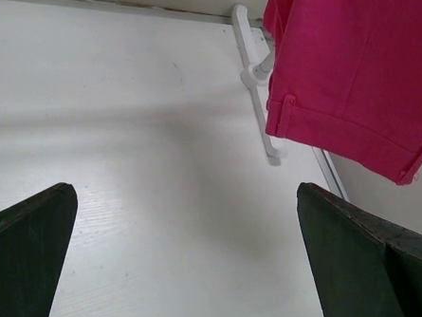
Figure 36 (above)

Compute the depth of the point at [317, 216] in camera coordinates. I'd say 12.8 cm.
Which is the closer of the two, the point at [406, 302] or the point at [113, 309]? Should be the point at [406, 302].
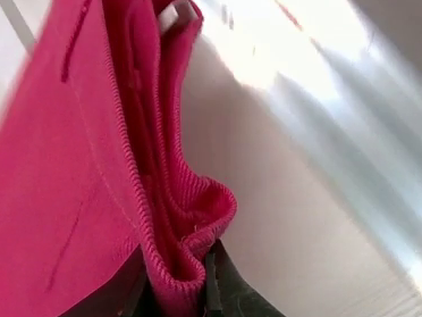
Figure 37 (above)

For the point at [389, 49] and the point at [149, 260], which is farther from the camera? The farther one is the point at [389, 49].
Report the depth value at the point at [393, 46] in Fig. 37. Depth: 26.6 cm.
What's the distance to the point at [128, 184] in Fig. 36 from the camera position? 54.3 cm or so.
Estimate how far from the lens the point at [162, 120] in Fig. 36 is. Roughly 62.0 cm from the viewpoint.
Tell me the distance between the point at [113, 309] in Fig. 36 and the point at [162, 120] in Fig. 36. Looks like 30.0 cm.
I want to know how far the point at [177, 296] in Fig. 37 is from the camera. The camera is 10.2 cm from the point at [177, 296] in Fig. 37.
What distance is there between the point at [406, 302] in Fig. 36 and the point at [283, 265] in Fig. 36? 57.0 cm or so.
